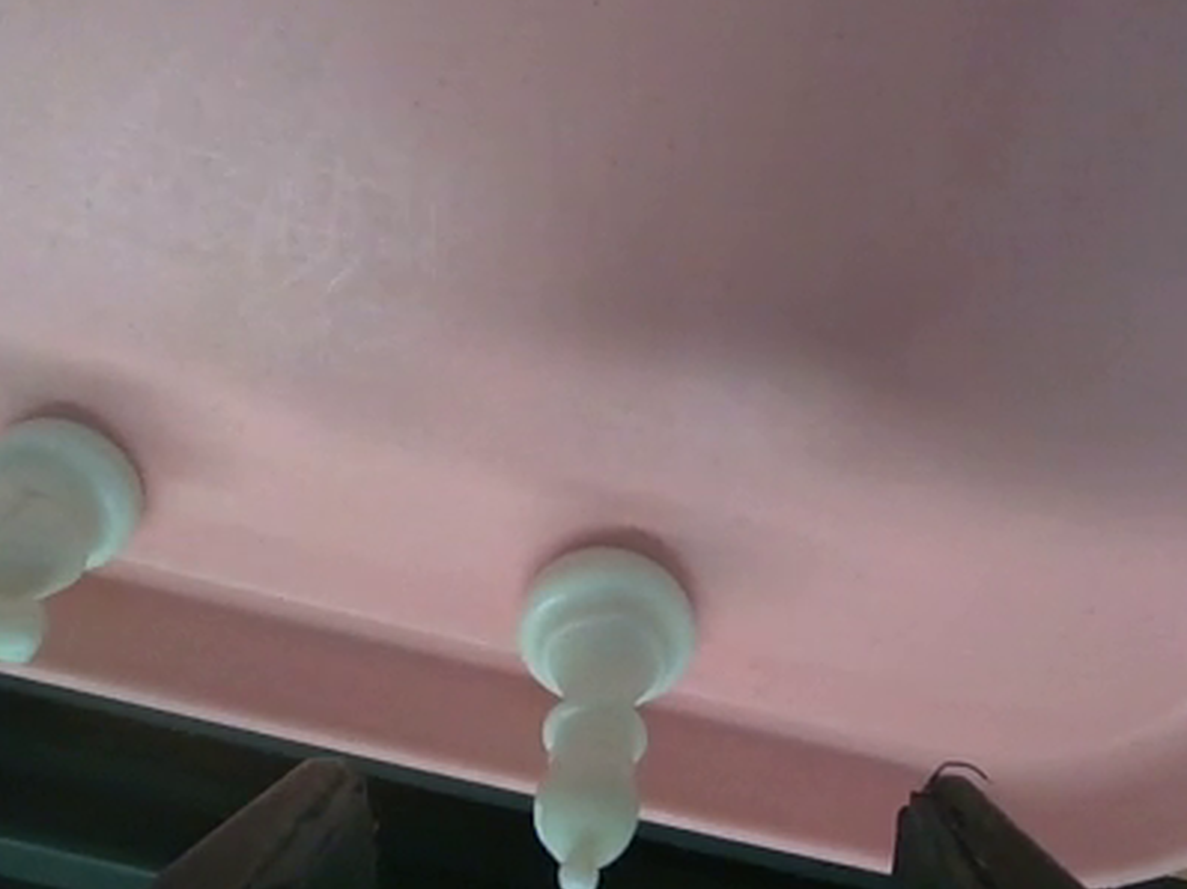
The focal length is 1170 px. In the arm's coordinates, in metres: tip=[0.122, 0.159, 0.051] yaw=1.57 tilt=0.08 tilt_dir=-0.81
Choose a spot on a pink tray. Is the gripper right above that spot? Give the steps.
Pink tray: pixel (958, 171)
Going straight down, the gripper lands at: (667, 561)
Error right in the image ≈ 0.026 m
Error up in the image ≈ 0.044 m
Image right, in the arm's axes = (cos(yaw), sin(yaw)) = (cos(1.57), sin(1.57)) = (0.001, 1.000)
Image up, in the arm's axes = (-sin(yaw), cos(yaw)) = (-1.000, 0.001)
Move = error right × image right + error up × image up = 0.026 × (0.001, 1.000) + 0.044 × (-1.000, 0.001) = (-0.044, 0.026) m
Goal = tip + move = (0.122, 0.159) + (-0.044, 0.026) = (0.078, 0.185) m
Distance to move = √((-0.044)² + 0.026²) = 0.051 m
Lined up (within 0.02 m)? 0.051 ≥ 0.02, so no
